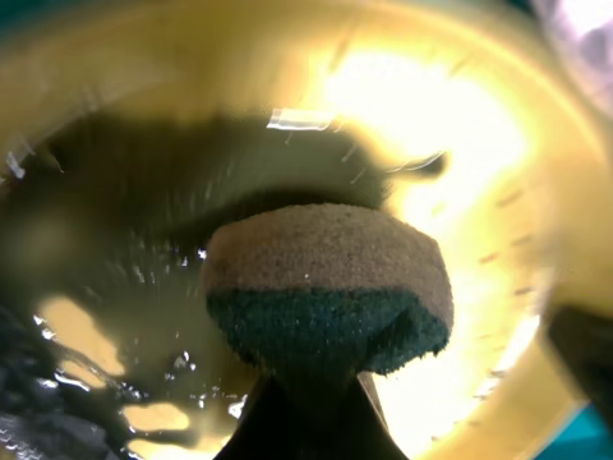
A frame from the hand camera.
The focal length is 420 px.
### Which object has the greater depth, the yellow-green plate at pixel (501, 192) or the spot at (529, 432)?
the spot at (529, 432)

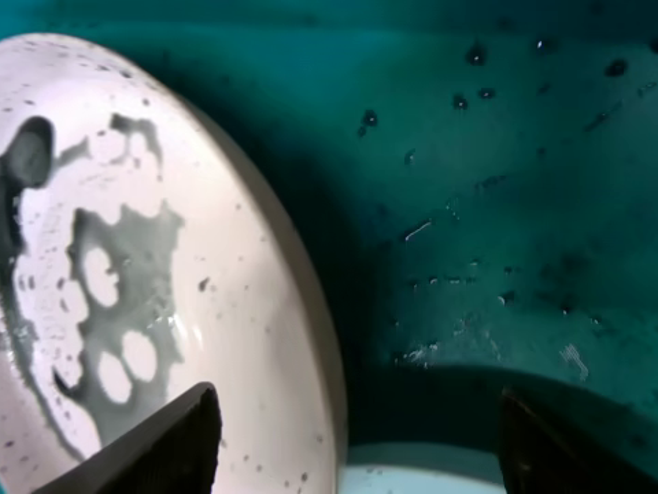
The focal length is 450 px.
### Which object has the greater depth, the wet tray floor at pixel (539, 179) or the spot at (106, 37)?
the spot at (106, 37)

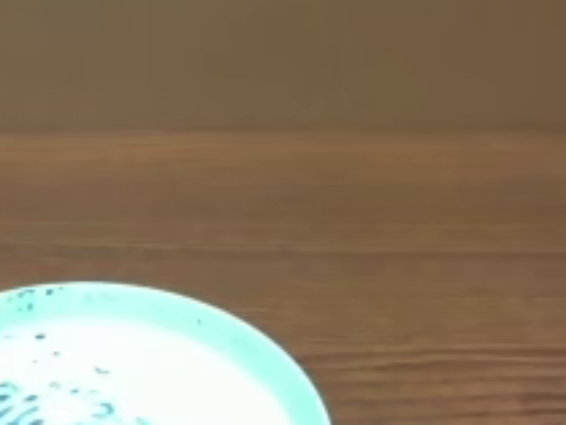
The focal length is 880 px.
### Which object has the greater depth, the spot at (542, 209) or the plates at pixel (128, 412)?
the spot at (542, 209)

